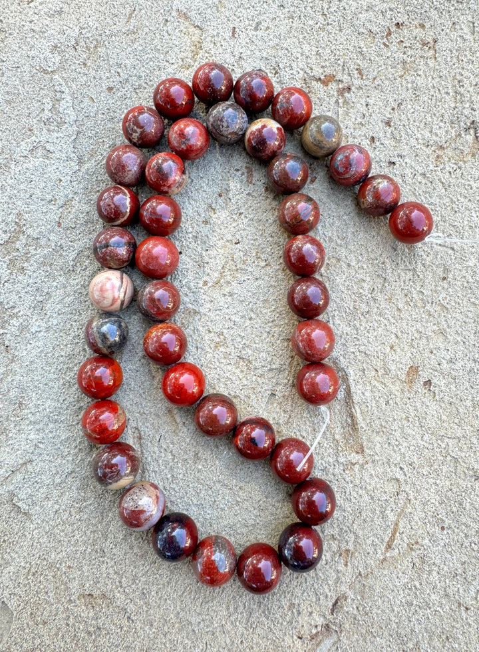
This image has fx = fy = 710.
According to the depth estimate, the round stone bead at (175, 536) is 14 centimeters from the camera.
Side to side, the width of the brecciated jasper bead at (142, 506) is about 1 centimeter.
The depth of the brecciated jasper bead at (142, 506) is 14 centimeters.
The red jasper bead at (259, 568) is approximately 1 centimeter in width.
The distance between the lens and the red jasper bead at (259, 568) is 14 centimeters.
